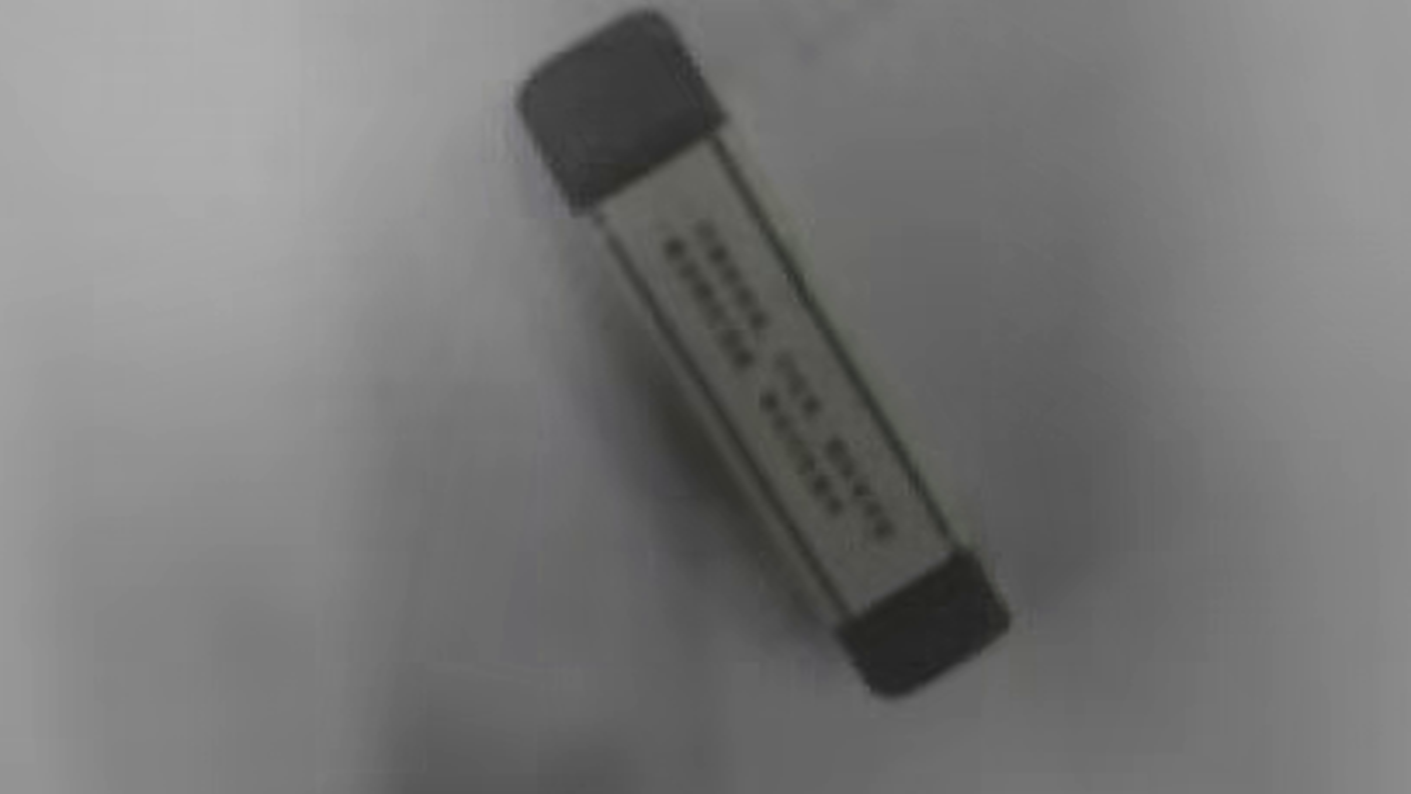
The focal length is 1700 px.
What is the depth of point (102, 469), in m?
0.154
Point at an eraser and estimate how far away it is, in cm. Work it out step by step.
Location: (639, 147)
Edge pixels: (579, 43), (951, 664)
Apparent size = sqrt((951 - 579)^2 + (664 - 43)^2) = 724 px
Real size: about 6.6 cm
Depth = focal length * real size / apparent size = 1700 * 6.6 / 724 = 15.5 cm
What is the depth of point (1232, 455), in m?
0.166
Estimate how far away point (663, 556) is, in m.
0.163
